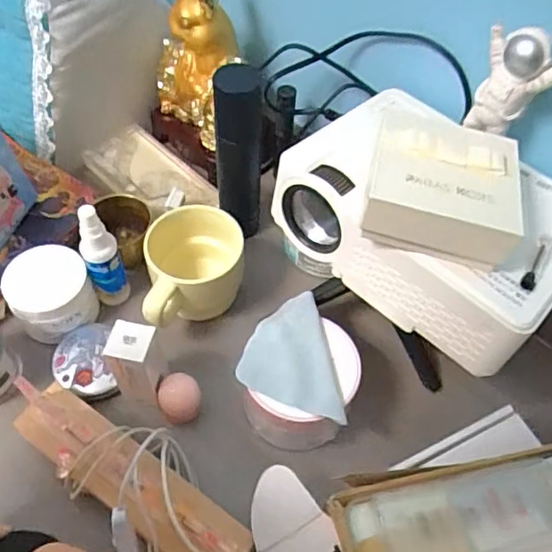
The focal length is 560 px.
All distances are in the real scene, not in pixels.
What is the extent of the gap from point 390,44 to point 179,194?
0.246m

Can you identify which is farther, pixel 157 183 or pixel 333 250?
pixel 157 183

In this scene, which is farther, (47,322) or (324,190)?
(47,322)

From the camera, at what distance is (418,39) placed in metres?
0.448

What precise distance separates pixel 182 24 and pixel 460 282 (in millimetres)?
356

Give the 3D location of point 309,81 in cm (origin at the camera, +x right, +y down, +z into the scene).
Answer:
(3.2, -18.4, 53.0)

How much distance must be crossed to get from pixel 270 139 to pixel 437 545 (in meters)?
0.380

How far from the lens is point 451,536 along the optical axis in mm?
347

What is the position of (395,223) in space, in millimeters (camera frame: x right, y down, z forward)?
(73, -32, 341)

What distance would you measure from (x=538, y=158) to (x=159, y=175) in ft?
1.228

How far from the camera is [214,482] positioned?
461mm

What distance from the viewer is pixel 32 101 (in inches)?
21.81

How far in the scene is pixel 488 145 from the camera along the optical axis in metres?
0.371

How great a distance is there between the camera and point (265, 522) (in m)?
0.379

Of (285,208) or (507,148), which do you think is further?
(285,208)

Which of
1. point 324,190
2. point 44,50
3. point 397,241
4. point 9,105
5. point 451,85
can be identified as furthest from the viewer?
point 9,105

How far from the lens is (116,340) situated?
407 mm

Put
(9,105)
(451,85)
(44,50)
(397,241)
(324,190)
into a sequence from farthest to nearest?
(9,105)
(44,50)
(451,85)
(324,190)
(397,241)

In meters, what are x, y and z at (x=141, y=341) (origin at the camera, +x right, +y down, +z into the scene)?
(-0.099, 0.048, 0.409)

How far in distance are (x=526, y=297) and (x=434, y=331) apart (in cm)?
6.4

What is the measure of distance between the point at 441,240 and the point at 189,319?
0.862ft

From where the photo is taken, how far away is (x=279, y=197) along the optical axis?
42.6cm

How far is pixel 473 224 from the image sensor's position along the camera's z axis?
0.328 m
